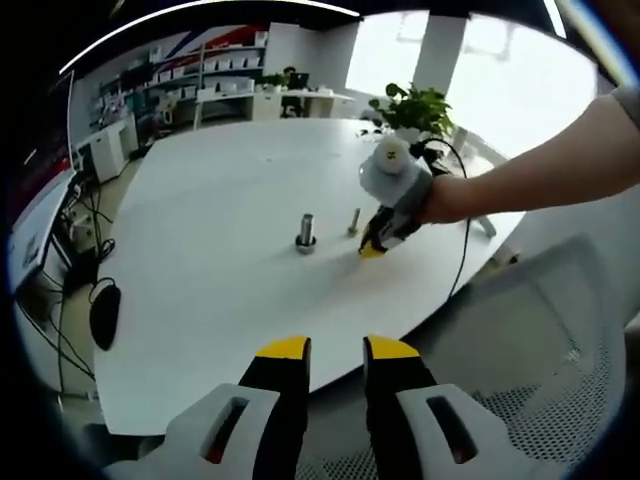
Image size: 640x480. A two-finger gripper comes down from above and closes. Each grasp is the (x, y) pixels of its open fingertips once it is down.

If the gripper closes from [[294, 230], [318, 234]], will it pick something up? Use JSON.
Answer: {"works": true}

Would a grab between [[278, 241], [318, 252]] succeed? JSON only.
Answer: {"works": false, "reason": "misses"}

